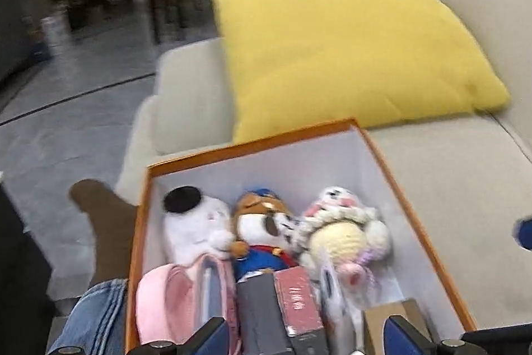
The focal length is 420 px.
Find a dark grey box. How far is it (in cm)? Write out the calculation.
Location: (267, 351)
Endpoints: (242, 342), (285, 330)
Size in the image = sqrt((285 - 242)^2 + (342 - 330)^2) = 45 px
Real size ≈ 3.3 cm
Distance from the camera = focal length * real size / size in the image = 420 * 3.3 / 45 = 30.8 cm
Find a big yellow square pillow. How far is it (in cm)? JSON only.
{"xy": [323, 45], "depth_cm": 63.0}
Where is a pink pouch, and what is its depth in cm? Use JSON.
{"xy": [177, 298], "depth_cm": 29.8}
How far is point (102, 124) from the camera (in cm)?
178.9
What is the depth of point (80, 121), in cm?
185.6
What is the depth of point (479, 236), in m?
0.47
